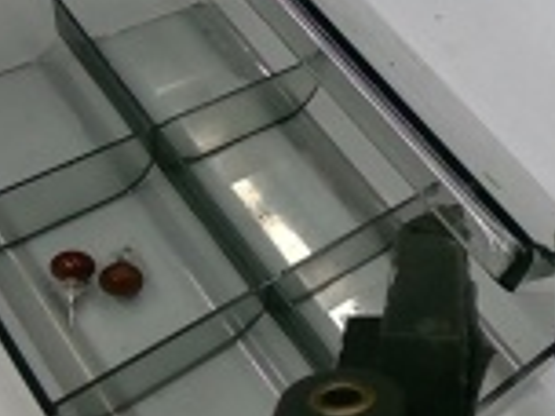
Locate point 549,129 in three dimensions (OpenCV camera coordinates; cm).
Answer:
(10.1, -2.9, 28.3)

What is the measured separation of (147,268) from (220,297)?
0.075ft

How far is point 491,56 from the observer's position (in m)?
0.30

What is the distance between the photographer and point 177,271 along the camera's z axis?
0.795ft

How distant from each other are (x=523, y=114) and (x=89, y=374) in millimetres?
172

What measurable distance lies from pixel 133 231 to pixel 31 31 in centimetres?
7.6

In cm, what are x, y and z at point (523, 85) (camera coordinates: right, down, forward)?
(9.4, -4.7, 29.4)

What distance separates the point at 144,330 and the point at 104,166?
1.88 inches

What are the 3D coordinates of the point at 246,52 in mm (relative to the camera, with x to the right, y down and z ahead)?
(-9, -55, 290)

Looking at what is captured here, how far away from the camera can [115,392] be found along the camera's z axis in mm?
209

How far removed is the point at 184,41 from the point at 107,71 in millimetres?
43

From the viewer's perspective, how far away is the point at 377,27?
30.4 cm

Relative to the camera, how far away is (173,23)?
0.967ft

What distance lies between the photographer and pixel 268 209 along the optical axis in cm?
25.5

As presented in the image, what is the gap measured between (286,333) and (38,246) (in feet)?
0.25

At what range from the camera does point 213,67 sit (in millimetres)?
285

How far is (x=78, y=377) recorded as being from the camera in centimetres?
22.5

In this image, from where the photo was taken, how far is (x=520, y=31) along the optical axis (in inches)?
12.22
